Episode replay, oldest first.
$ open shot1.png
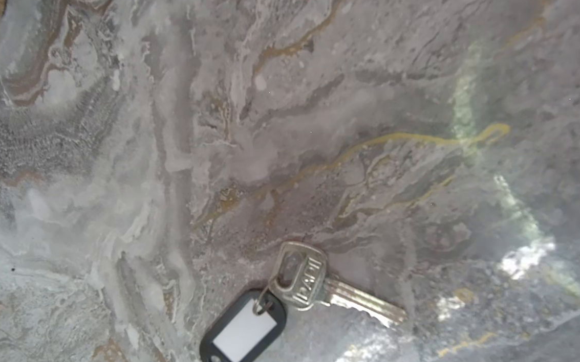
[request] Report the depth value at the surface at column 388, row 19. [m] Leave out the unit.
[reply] 0.119
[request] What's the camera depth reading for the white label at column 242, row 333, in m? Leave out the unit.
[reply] 0.143
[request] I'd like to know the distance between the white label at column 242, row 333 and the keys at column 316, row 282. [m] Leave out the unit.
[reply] 0.040
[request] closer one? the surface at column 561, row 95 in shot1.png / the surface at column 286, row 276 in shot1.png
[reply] surface at column 561, row 95 in shot1.png
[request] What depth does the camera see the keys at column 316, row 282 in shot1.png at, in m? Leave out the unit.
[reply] 0.134
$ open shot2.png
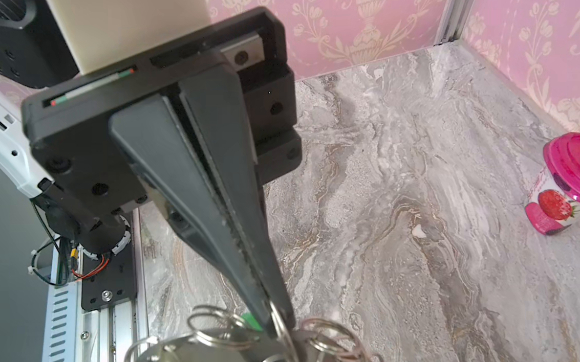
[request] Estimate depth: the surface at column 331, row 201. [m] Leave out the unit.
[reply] 0.534
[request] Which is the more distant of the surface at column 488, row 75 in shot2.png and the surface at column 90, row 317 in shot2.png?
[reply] surface at column 488, row 75 in shot2.png
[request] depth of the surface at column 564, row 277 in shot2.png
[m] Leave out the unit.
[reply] 0.450
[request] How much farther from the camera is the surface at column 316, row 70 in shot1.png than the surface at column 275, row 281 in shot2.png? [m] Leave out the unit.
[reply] 0.026
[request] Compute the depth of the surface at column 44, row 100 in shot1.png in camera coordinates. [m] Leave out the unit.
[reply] 0.153
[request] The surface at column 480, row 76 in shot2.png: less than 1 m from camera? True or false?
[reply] true
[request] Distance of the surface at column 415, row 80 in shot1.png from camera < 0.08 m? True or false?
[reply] false
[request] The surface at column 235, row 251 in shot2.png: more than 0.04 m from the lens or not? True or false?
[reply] true
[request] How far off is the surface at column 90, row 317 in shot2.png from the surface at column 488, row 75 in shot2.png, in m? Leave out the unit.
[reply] 0.792
